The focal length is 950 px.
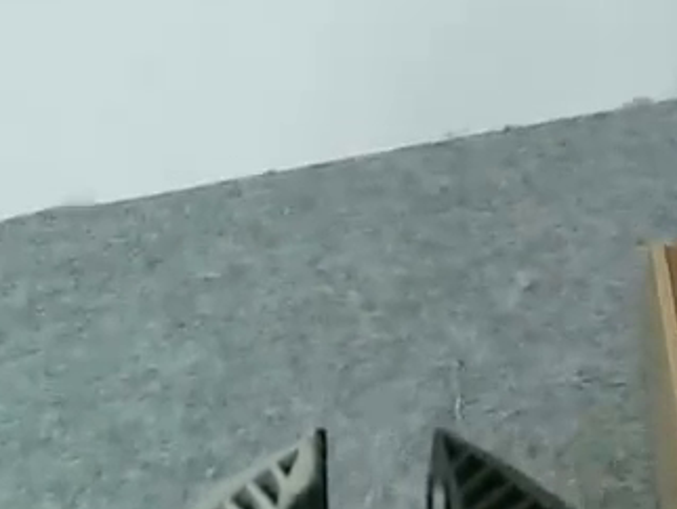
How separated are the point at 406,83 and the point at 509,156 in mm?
58

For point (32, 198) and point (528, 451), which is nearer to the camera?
point (528, 451)

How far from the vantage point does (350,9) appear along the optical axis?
0.413 meters

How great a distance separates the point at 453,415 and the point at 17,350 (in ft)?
0.581

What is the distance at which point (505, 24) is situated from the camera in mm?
422

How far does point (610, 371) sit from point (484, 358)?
0.046 metres

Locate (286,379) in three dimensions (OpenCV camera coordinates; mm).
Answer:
(-19, 47, 356)

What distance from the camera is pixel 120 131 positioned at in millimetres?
441

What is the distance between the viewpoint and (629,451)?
311mm

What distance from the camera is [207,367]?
14.42 inches

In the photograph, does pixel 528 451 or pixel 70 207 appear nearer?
pixel 528 451

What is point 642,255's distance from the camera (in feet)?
1.222

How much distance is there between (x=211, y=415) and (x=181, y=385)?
0.064 ft

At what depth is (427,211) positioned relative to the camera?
41.0 centimetres

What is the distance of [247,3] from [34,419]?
0.188m

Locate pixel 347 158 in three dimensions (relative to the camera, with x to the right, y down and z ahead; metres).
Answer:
(0.005, -0.045, 0.447)

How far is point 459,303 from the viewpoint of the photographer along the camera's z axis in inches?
14.51

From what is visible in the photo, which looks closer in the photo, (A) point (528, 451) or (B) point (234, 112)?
(A) point (528, 451)

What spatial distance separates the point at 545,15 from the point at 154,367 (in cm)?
22.7

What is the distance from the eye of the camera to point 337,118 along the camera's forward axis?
0.445 meters

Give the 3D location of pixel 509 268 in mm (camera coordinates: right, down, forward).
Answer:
(69, 5, 378)
